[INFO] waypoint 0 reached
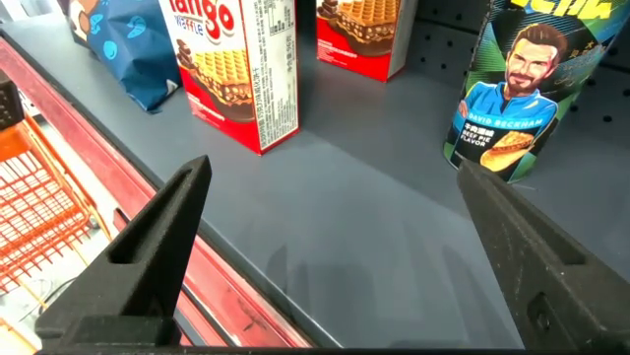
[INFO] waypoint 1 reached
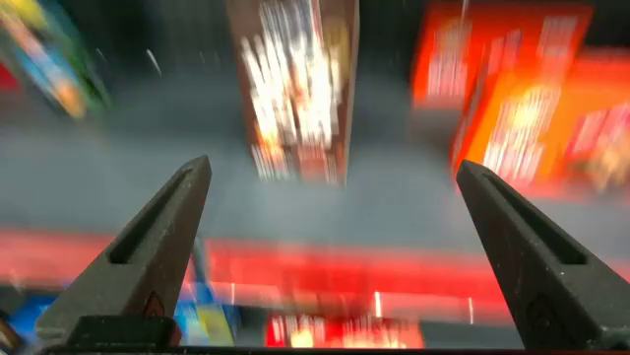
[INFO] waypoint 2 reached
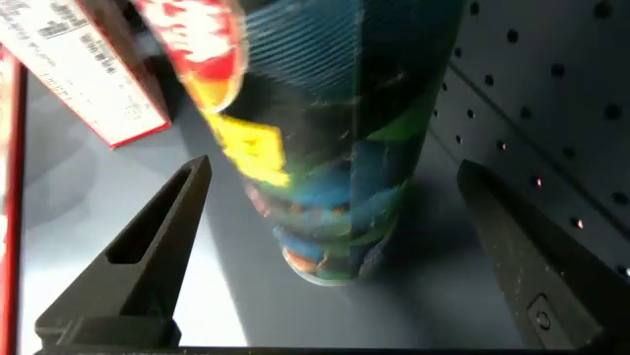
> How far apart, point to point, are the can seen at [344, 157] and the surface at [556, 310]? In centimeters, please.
It comes to 5.9 centimetres.
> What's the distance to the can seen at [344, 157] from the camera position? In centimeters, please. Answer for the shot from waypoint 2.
7.6 centimetres.
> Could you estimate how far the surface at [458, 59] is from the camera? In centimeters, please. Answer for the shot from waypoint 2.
Around 17.7 centimetres.
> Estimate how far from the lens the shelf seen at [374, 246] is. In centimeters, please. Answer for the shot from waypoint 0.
About 22.6 centimetres.
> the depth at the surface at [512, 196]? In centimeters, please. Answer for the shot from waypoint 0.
Close to 9.7 centimetres.
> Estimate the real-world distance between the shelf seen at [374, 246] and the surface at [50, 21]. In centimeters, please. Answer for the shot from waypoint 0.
About 56.8 centimetres, straight-line.
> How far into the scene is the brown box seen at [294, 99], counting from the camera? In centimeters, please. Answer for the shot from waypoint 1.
Depth: 29.0 centimetres.
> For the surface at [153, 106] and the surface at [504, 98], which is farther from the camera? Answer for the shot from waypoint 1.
The surface at [153, 106] is deeper.
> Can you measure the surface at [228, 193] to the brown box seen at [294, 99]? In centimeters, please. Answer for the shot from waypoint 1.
Roughly 10.3 centimetres.
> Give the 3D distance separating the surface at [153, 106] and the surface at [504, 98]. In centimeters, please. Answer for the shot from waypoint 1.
approx 37.5 centimetres
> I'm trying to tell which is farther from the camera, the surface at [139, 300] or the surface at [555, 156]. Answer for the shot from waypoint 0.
The surface at [555, 156] is more distant.
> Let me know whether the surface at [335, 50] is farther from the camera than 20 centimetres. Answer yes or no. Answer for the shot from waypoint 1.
yes
